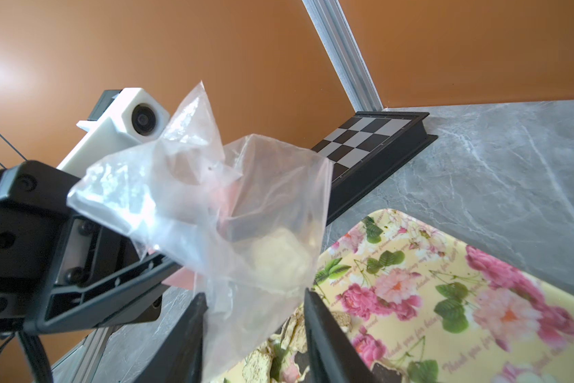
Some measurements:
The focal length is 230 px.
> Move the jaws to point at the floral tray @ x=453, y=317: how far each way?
Right: 13.8 cm and down: 6.8 cm.
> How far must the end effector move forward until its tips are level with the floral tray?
Approx. 4.1 cm.
